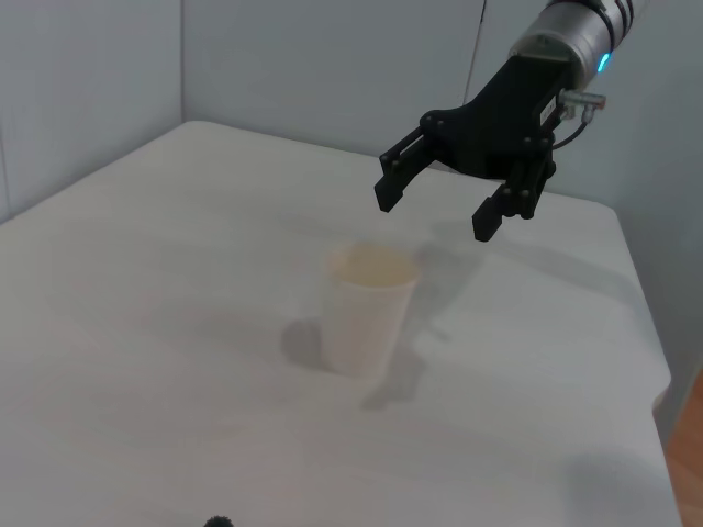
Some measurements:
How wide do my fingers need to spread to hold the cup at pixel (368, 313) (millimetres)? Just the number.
61
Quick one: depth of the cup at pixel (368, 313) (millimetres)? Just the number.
452
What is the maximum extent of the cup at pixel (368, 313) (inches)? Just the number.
4.0
